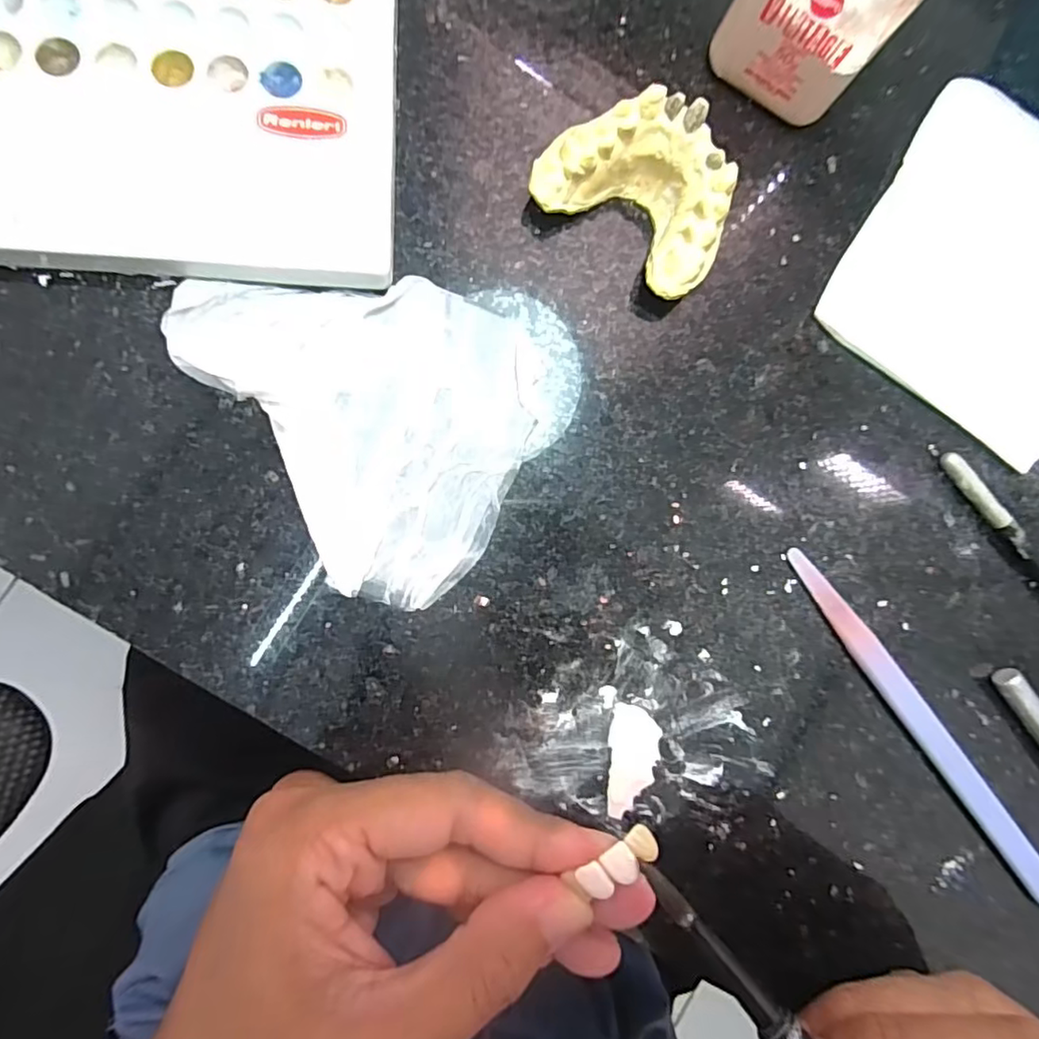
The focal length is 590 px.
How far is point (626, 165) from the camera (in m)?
0.153
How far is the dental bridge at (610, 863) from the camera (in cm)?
14.2
